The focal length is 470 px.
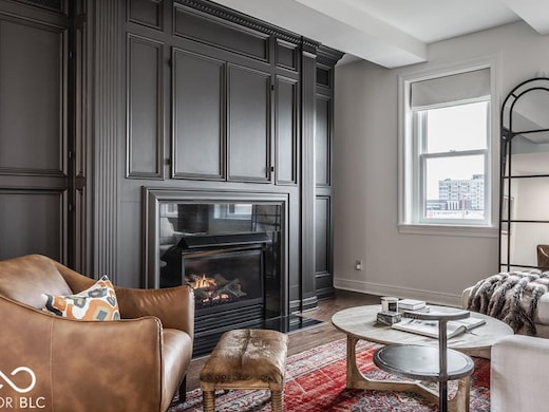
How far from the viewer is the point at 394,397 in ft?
8.29

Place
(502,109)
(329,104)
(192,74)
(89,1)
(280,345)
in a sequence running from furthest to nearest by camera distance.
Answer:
(329,104) > (502,109) > (192,74) > (89,1) > (280,345)

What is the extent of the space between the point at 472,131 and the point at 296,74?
1857 millimetres

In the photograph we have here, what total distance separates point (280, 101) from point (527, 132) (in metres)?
2.23

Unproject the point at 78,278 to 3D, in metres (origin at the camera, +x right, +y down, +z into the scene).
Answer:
(-1.02, 0.38, 2.49)

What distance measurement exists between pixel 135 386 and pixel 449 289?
3.72 m

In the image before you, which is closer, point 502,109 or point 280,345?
point 280,345

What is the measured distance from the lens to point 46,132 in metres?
3.10

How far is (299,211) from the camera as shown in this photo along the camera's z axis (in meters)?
4.51

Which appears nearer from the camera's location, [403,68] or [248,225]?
[248,225]

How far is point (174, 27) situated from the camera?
137 inches

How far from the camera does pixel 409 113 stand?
16.6 ft

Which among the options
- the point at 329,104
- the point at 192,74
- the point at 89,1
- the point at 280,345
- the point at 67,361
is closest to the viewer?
the point at 67,361

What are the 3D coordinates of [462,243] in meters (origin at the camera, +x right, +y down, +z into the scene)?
(1.86, 0.37, 4.61)

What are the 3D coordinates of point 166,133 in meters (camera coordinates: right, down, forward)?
(-0.78, -0.53, 3.44)

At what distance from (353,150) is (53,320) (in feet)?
14.0

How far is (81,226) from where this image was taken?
309cm

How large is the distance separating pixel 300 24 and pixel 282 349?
9.09 feet

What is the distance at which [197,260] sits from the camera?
12.3 ft

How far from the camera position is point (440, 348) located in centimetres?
182

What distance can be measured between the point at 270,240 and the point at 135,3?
7.12 ft

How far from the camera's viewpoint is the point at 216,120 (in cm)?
375

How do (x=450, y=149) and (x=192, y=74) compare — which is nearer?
(x=192, y=74)
